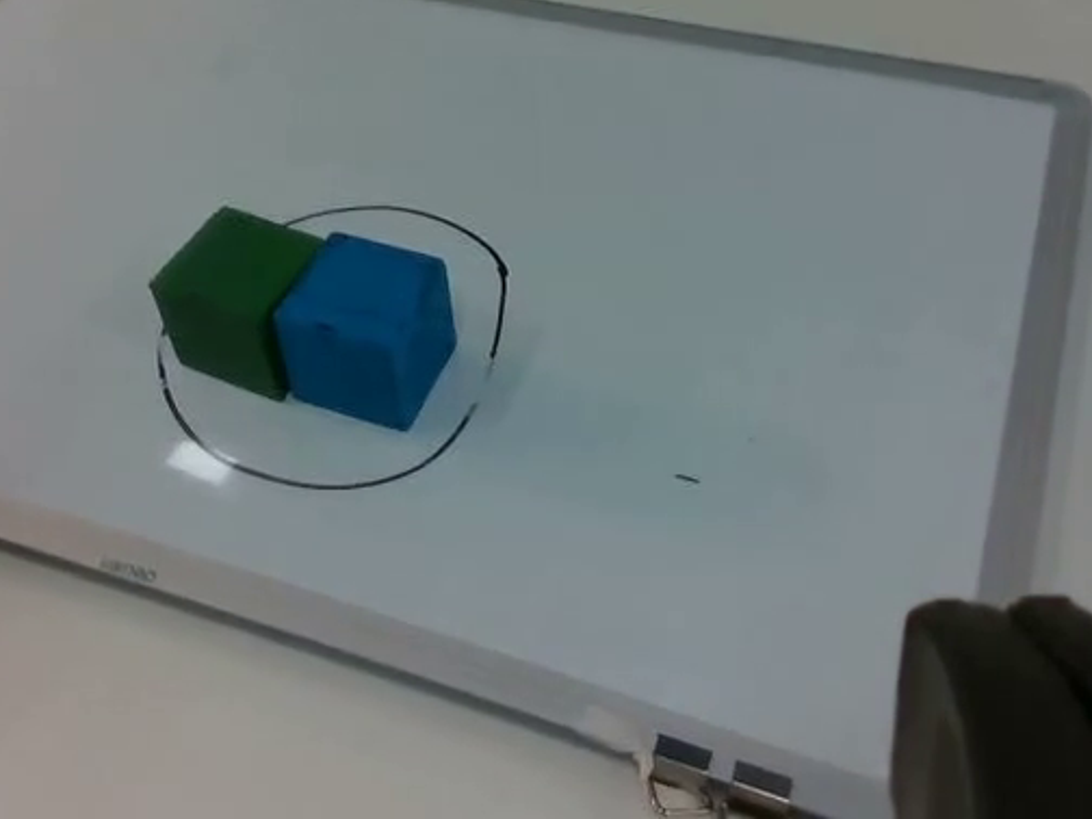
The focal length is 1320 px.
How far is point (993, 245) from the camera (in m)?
0.548
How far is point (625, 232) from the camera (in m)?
0.569
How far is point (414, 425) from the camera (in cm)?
50.1
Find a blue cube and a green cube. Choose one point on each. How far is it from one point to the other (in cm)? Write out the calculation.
Blue cube: pixel (367, 326), depth ≈ 47.0 cm
Green cube: pixel (222, 287), depth ≈ 49.1 cm
Gap in the image plane ≈ 5.8 cm
Depth gap = 49.1 - 47.0 = 2.1 cm
Total distance = √(gap in the image plane² + depth gap²) = √(5.8² + 2.1²) = 6.2 cm
